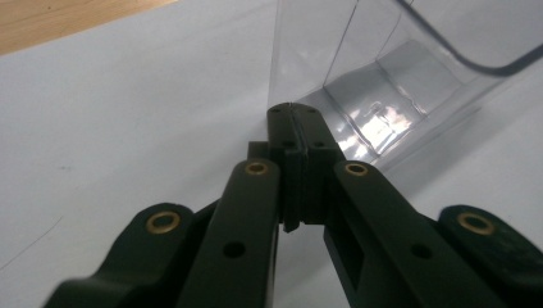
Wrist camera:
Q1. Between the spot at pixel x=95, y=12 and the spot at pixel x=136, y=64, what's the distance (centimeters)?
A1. about 5.3 cm

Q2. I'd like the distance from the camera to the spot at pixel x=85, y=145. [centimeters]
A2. about 13.5 cm

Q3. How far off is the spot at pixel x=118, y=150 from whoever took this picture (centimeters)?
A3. about 13.5 cm

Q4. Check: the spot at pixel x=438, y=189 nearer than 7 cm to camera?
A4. no

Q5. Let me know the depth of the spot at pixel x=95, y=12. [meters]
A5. about 0.172 m

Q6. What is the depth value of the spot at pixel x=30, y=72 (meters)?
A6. about 0.148 m

